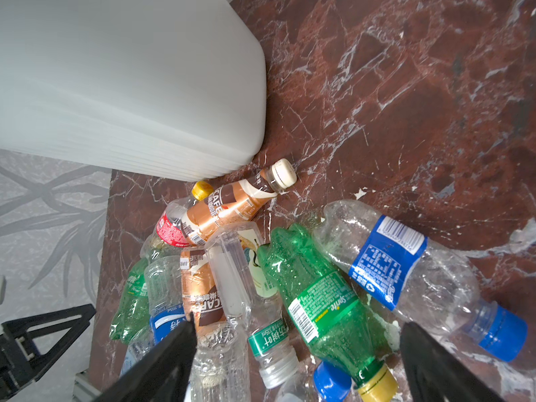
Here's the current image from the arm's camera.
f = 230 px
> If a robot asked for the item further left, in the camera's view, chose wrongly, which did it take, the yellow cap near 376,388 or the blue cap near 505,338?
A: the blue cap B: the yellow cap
A
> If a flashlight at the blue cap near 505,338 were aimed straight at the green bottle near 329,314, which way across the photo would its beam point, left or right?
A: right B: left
B
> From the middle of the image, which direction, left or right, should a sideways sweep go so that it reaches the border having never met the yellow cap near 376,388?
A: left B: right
A
